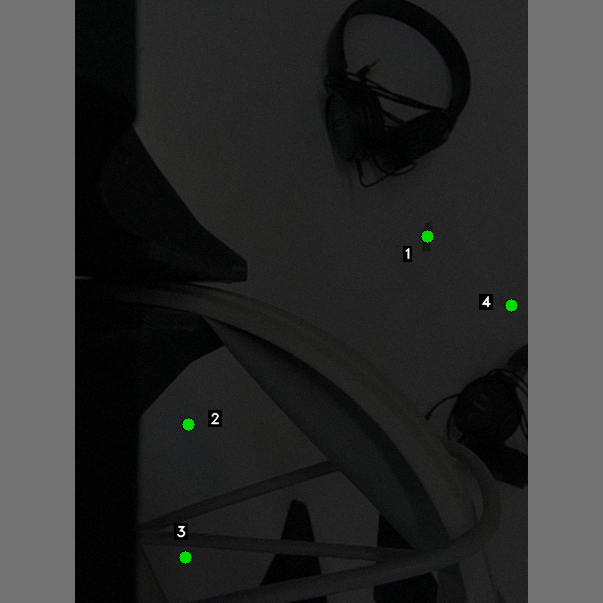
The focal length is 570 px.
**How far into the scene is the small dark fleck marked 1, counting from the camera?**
604 millimeters

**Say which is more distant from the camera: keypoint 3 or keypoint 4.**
keypoint 4

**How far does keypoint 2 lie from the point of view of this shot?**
538 millimeters

